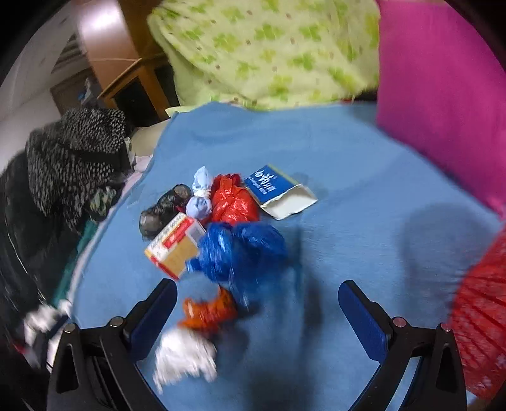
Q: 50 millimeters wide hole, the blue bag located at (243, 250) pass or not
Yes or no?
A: no
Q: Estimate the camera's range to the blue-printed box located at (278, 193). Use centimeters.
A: 22.7 centimeters
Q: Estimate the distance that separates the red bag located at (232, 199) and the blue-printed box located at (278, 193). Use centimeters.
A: 5.8 centimeters
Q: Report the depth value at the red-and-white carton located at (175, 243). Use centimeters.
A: 23.1 centimeters
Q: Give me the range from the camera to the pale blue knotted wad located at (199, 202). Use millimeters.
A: 247 millimeters
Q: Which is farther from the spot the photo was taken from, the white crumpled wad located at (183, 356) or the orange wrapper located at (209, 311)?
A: the orange wrapper
